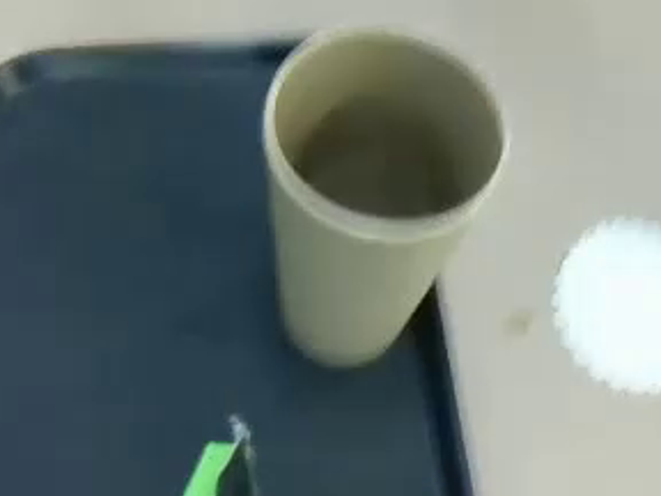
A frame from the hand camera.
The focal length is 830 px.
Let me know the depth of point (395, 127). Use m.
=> approx. 0.348 m
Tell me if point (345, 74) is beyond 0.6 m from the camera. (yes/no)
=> no
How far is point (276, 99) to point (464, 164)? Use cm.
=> approx. 8.2 cm
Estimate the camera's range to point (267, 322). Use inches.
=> approx. 16.6 in
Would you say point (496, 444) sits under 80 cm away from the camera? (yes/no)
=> yes
